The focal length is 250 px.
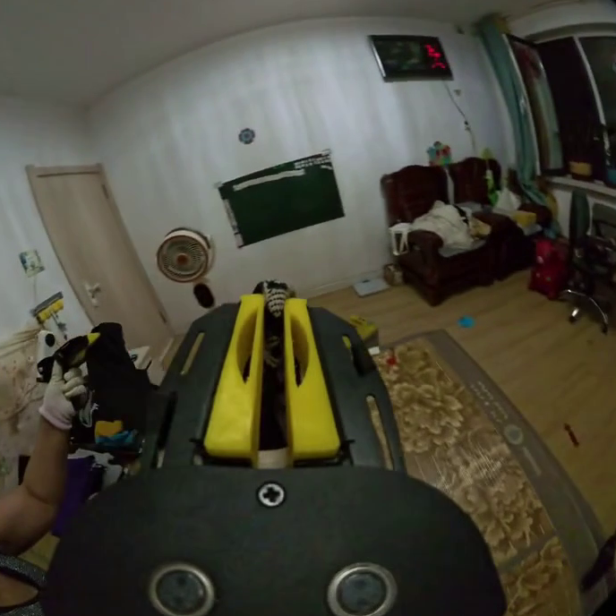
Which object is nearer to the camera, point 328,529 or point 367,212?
point 328,529

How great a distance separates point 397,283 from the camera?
9.648 feet

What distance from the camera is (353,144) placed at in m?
2.46

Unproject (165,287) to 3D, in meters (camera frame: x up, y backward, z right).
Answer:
(0.260, -2.869, -1.824)

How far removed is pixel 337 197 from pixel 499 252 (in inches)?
73.42

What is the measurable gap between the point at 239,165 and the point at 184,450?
298.2cm

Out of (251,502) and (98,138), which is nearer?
(251,502)

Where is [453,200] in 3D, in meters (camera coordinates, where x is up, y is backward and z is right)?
(1.257, -2.570, 1.757)

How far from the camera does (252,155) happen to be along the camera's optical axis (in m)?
2.42

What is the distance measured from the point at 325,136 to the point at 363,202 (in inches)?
34.49

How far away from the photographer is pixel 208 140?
2.26 metres

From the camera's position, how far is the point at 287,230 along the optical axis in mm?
2861

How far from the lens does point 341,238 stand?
296.9 cm

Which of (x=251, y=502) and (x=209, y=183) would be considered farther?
(x=209, y=183)

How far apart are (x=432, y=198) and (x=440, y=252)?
901mm

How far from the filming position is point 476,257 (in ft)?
7.07

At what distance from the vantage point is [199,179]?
2440 millimetres

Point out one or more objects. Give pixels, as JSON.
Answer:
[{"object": "rug", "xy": [466, 443]}]
